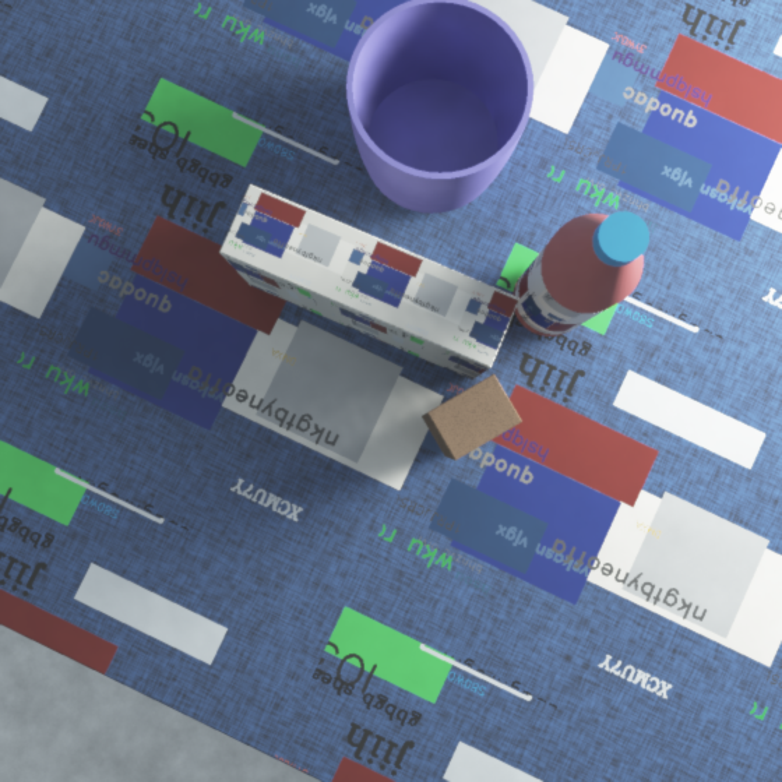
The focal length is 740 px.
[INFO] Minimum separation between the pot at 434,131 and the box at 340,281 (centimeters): 5
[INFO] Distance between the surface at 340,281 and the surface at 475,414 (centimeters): 13
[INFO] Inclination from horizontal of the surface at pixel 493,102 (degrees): 82
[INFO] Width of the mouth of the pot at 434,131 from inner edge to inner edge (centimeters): 13
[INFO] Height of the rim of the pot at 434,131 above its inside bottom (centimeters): 10
